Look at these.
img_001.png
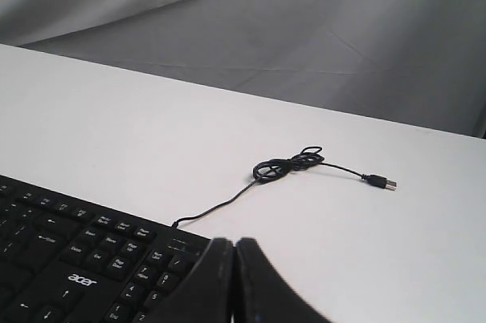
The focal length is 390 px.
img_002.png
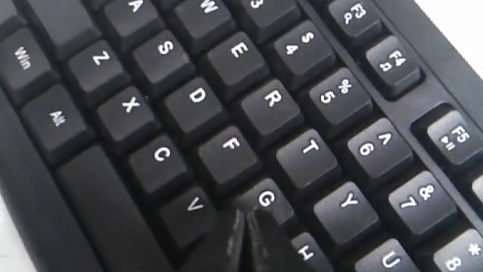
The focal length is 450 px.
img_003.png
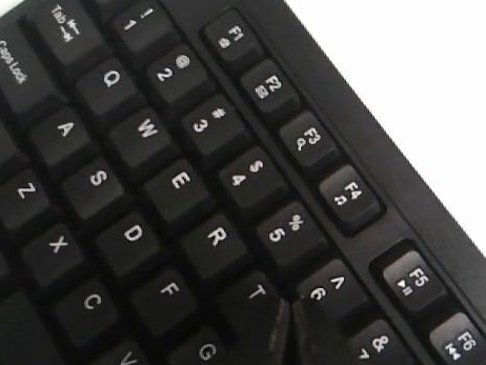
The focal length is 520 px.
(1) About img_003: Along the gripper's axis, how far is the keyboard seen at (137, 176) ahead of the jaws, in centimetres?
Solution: About 4.1 cm.
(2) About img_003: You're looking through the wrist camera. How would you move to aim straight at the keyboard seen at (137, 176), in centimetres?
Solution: Left: 4.2 cm, then up: 3.3 cm.
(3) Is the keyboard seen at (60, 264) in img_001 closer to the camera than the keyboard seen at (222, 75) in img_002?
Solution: No.
